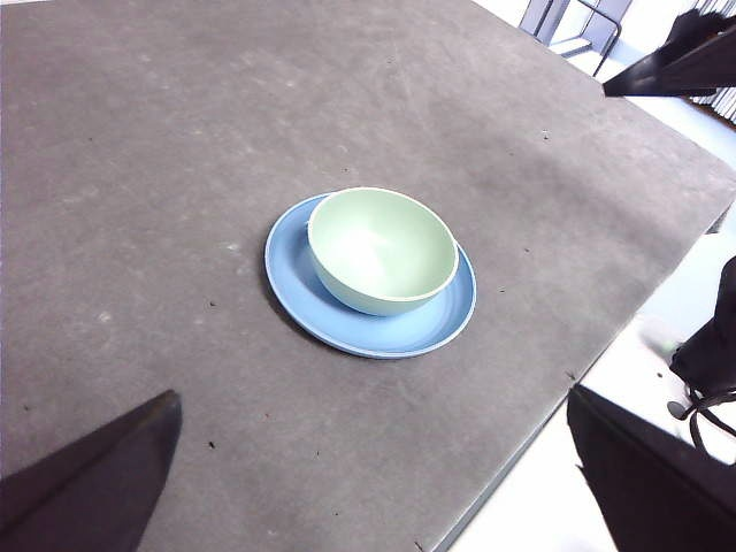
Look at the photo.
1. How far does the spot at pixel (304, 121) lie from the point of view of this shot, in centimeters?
65.4 cm
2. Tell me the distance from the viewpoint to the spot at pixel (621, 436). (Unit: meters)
0.096 m
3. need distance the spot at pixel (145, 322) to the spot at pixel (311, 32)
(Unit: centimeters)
57.9 cm
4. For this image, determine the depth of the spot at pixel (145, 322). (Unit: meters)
0.416 m
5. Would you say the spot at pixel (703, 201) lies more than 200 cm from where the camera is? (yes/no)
no
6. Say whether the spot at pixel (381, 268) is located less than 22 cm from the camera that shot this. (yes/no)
no
